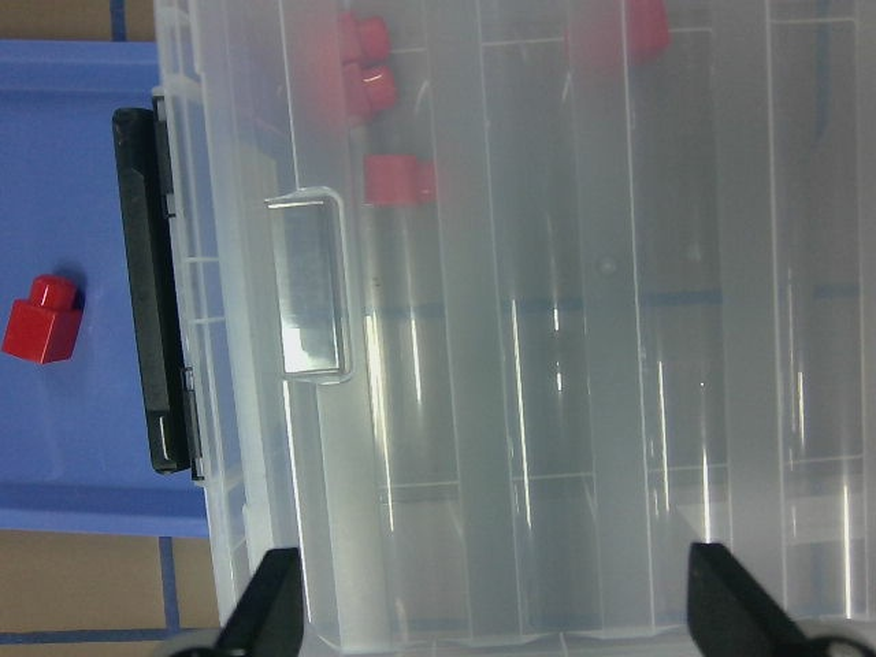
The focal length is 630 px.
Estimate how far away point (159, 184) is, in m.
0.306
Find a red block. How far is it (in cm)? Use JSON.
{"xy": [44, 320], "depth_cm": 43.3}
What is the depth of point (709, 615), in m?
0.134
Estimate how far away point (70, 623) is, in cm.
48.4
